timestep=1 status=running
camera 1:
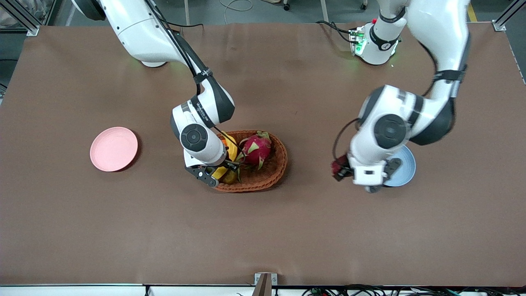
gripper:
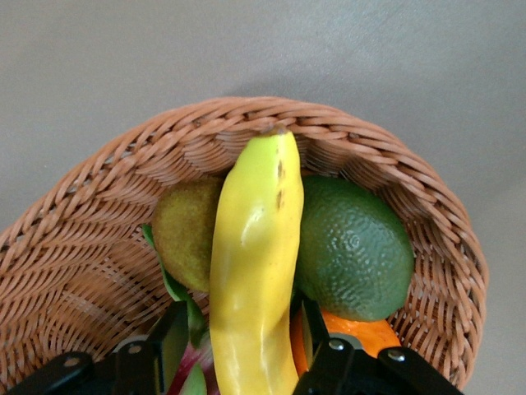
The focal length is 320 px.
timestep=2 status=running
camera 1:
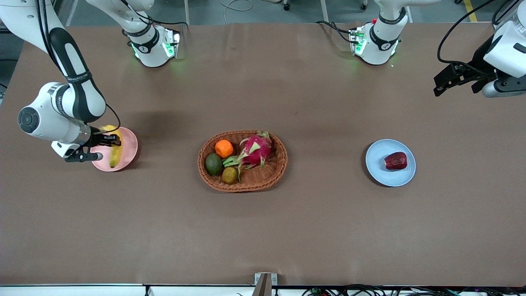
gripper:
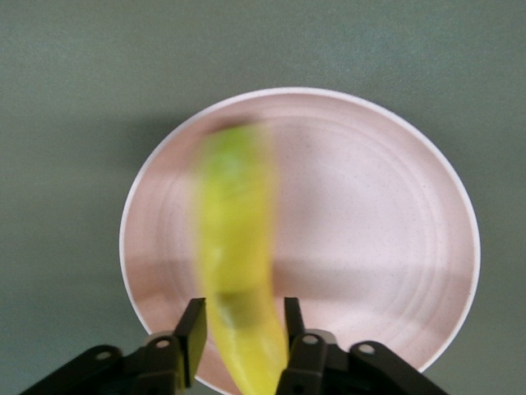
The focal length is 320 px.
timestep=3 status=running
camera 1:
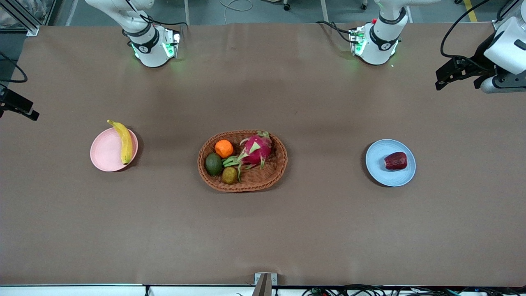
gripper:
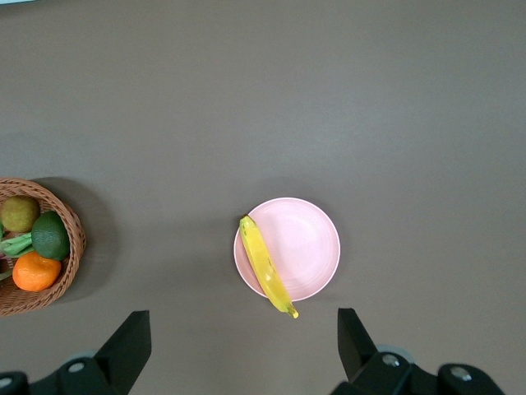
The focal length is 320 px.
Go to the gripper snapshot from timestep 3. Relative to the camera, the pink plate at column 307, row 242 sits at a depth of 60.4 centimeters.
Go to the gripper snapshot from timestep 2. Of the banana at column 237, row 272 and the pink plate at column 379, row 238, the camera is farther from the pink plate.
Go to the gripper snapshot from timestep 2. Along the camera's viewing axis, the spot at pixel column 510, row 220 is 18.1 centimeters out.
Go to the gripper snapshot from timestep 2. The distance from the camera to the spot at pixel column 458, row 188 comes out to 15.6 centimeters.
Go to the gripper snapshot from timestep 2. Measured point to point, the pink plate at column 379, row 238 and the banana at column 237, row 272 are 9.0 centimeters apart.
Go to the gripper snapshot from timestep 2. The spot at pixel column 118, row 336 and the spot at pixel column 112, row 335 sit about 0.5 centimeters from each other.
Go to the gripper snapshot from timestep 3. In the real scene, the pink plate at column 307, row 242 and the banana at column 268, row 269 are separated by 9.2 centimeters, point to point.
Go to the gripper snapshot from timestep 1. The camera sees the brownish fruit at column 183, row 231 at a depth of 16.2 centimeters.
